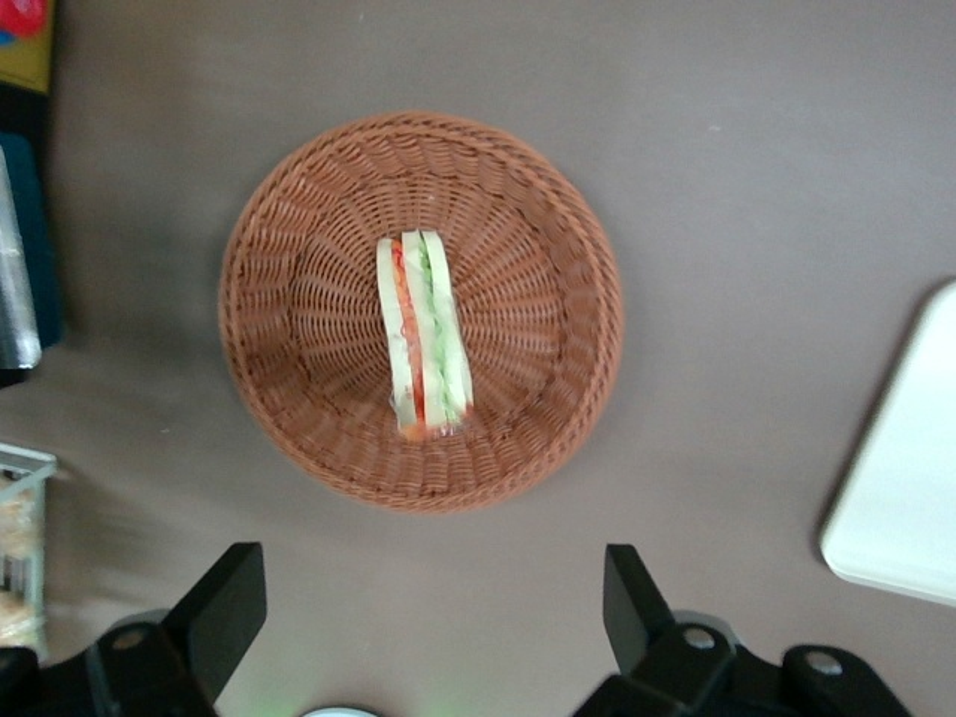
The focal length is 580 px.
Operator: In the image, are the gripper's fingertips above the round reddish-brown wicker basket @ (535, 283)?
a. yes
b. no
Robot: b. no
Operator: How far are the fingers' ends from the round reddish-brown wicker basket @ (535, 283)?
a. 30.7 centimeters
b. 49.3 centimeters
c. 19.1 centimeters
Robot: a. 30.7 centimeters
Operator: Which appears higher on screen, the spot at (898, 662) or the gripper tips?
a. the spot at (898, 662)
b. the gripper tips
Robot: b. the gripper tips
